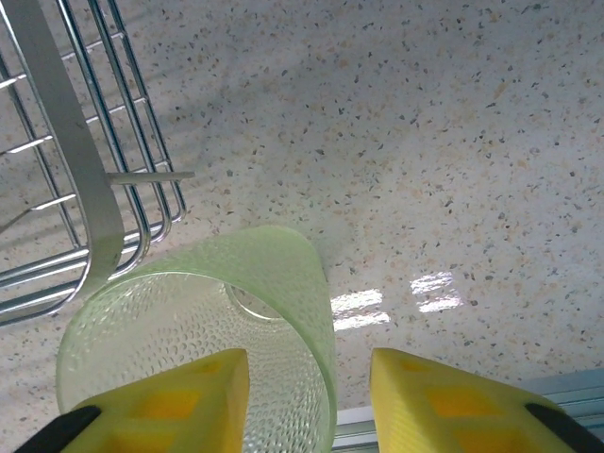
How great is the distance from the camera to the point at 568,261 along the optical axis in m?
0.189

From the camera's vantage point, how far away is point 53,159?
0.211m

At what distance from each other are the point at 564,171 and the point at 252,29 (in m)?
0.171

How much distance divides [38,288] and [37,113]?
0.106 m

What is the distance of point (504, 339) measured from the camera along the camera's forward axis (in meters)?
0.201

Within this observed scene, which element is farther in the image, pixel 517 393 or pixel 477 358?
pixel 477 358

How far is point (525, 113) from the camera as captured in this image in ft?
0.583

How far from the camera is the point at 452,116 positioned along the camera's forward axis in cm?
18.2

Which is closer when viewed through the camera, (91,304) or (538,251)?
(91,304)

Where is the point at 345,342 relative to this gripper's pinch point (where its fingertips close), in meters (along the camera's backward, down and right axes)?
(-0.119, 0.030, 0.023)

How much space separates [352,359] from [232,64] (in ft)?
0.571

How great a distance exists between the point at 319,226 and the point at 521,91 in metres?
0.118

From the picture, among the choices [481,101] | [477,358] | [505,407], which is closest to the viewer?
[505,407]

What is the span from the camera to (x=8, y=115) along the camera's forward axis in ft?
0.684

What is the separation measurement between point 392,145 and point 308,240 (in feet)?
0.217

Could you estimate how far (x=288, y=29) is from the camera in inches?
7.19

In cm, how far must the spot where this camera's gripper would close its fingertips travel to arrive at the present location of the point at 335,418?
1.6

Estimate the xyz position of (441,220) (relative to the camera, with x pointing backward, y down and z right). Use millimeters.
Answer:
(-192, -5, 72)

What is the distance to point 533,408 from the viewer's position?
61 mm

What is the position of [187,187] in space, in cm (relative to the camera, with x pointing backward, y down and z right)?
(-20.5, -2.4, -6.4)

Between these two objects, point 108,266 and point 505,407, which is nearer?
point 505,407

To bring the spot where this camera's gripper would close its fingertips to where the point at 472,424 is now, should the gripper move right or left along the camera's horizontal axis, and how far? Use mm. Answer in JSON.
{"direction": "right", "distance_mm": 25}

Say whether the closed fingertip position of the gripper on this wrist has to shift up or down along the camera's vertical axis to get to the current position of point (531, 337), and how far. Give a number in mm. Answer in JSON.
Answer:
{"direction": "down", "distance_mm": 24}

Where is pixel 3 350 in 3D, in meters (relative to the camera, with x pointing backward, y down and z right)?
(-0.242, 0.080, -0.198)

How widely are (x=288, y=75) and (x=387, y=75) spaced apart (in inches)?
1.95

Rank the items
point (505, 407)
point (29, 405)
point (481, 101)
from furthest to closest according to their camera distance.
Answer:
point (29, 405)
point (481, 101)
point (505, 407)

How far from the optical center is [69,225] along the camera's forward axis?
8.58 inches
